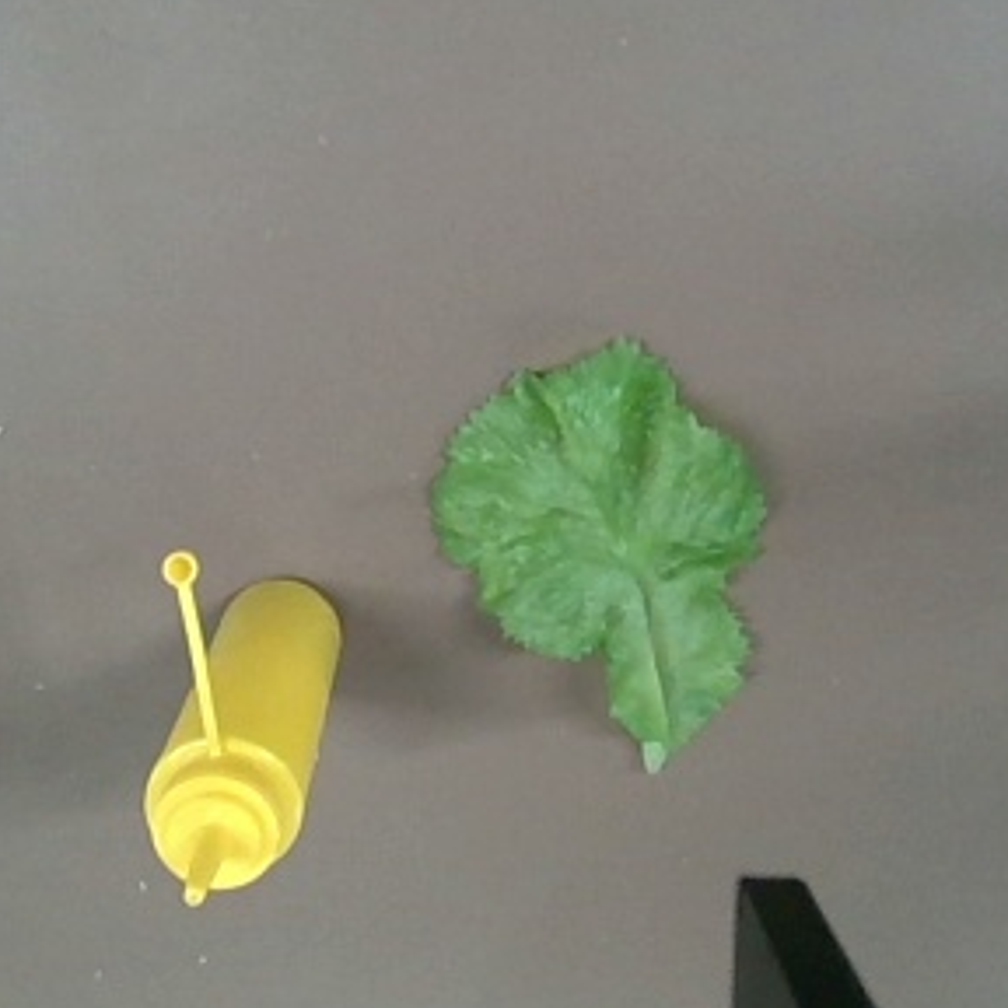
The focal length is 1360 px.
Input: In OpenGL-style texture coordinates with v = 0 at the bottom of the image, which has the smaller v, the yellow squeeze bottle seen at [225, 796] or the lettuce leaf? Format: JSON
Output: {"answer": "the yellow squeeze bottle"}
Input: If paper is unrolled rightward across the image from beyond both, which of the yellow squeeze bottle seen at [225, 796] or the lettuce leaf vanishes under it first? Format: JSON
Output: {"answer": "the yellow squeeze bottle"}
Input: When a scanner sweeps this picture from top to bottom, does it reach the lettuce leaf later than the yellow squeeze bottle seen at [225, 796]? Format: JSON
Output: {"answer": "no"}
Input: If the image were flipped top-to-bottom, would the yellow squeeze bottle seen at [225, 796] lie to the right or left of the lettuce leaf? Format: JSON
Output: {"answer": "left"}
